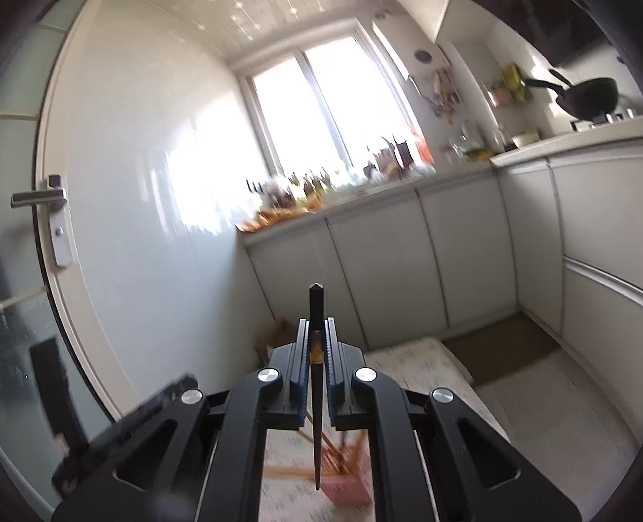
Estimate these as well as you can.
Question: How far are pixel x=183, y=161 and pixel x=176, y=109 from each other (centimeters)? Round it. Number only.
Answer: 28

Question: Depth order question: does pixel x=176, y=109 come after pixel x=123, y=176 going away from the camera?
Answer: Yep.

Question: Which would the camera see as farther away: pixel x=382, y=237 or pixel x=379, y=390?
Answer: pixel x=382, y=237

